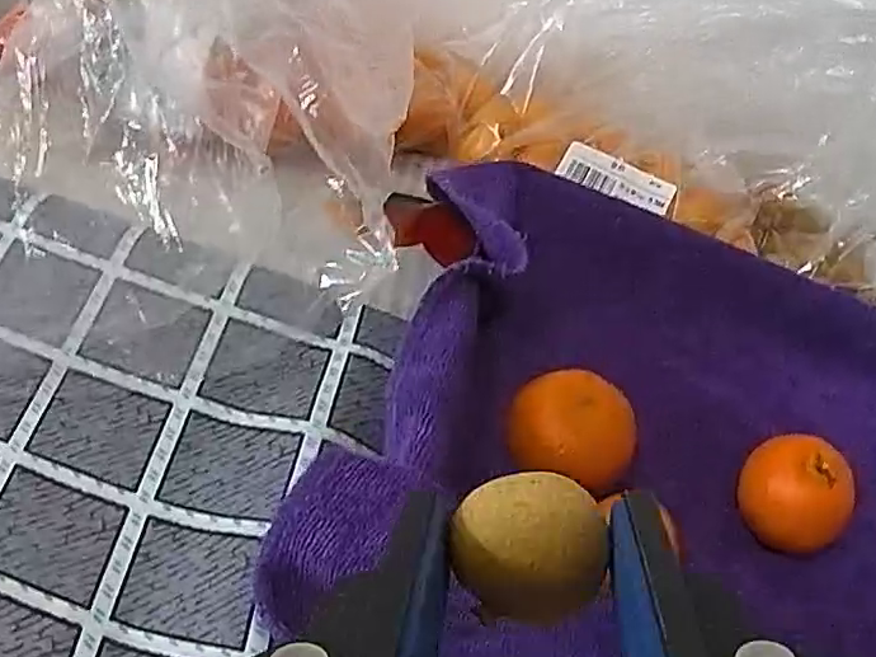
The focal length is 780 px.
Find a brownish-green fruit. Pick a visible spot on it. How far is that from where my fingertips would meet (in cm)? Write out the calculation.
Where the fingertips would meet: pixel (525, 519), depth ≈ 13.1 cm
Brownish-green fruit: pixel (528, 541), depth ≈ 10.9 cm
Forward = object depth - fingertip depth = 10.9 - 13.1 = -2.2 cm
Right of the fingertips ≈ 0.1 cm
Down from the fingertips ≈ -0.2 cm
Total distance = sqrt(forward^2 + right^2 + down^2) = sqrt((-2.2)^2 + 0.1^2 + (-0.2)^2) = 2.2 cm
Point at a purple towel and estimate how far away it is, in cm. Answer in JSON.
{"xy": [726, 352], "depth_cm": 34.1}
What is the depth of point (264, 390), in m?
0.236
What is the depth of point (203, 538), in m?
0.191
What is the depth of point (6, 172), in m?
0.232
